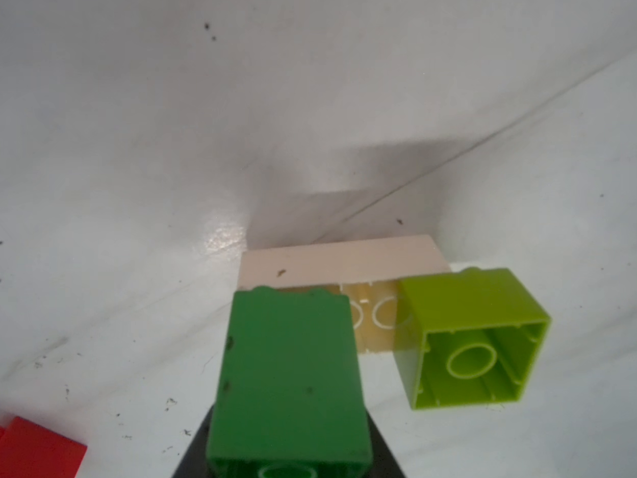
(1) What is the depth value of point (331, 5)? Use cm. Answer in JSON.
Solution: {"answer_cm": 8.5}
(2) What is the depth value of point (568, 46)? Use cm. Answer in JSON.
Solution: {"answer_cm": 9.6}
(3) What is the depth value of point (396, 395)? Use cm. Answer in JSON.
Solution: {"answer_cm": 17.1}
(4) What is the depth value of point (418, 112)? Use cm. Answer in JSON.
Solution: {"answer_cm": 10.1}
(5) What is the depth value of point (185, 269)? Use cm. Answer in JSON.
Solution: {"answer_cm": 12.1}
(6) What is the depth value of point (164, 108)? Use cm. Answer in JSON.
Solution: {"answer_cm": 9.2}
